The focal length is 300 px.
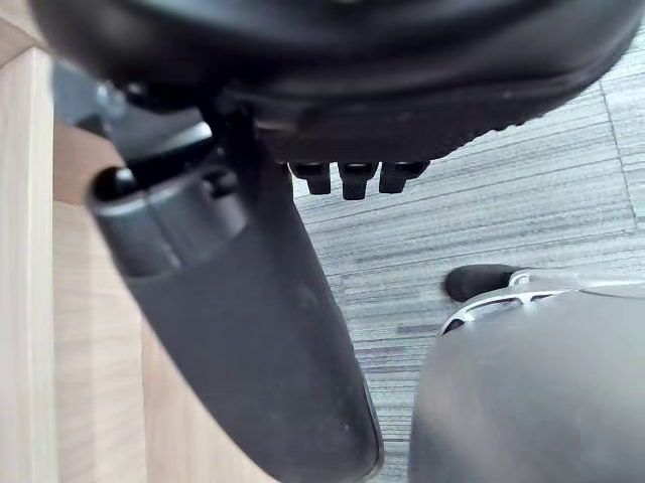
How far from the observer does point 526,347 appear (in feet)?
0.336

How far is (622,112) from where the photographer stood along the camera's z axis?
0.494m

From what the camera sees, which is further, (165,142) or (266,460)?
(266,460)

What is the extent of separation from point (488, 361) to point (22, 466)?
1.088 feet

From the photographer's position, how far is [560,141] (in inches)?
20.46

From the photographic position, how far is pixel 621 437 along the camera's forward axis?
2.86 inches

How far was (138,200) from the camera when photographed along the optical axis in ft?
0.130

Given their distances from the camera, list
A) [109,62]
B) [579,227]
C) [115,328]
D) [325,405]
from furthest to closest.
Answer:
[115,328]
[579,227]
[325,405]
[109,62]

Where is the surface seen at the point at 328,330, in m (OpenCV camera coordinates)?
(0.000, 0.018, 0.062)

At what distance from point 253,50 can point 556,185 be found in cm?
62.2

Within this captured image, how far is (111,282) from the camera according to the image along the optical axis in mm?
641

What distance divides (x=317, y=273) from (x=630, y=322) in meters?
0.107

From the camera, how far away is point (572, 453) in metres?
0.074

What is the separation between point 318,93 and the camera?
4.5 centimetres

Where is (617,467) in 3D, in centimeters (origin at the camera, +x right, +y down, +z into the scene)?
(6.6, 5.2, 6.7)

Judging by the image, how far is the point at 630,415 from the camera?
0.250 feet

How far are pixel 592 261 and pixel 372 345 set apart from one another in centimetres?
39.4

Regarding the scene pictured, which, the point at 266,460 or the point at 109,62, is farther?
the point at 266,460

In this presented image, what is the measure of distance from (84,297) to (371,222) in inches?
22.90

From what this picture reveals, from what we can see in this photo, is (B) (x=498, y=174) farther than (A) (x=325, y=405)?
Yes

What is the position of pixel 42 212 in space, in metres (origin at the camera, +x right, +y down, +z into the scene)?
(-0.240, -0.026, 0.250)

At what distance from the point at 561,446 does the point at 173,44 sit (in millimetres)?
116

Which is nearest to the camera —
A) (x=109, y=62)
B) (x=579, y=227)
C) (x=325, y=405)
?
(x=109, y=62)
